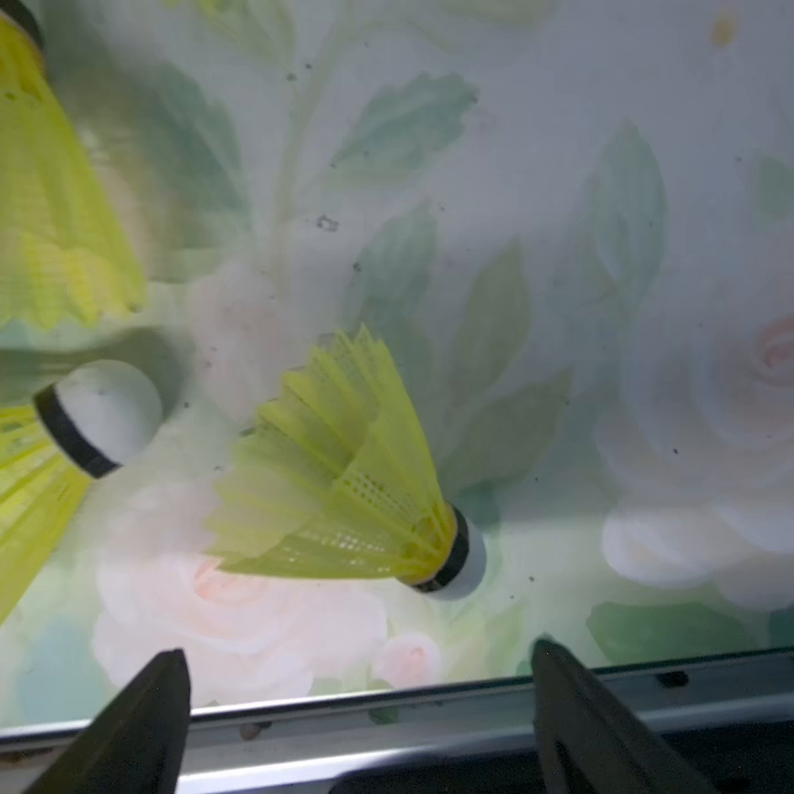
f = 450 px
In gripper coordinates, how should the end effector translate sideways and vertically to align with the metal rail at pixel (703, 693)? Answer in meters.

right: 0.137 meters / down: 0.080 meters

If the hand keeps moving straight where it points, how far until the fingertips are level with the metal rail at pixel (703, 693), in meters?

approx. 0.045 meters

